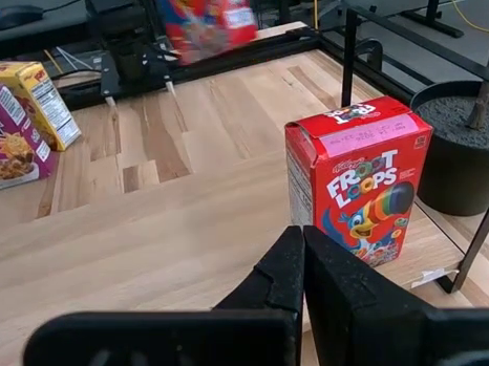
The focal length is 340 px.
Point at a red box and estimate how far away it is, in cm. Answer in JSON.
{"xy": [356, 147], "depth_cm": 17.7}
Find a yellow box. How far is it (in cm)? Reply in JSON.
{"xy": [22, 76], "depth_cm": 42.7}
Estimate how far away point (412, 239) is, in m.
0.277
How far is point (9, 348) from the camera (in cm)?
24.2
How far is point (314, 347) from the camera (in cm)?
26.4
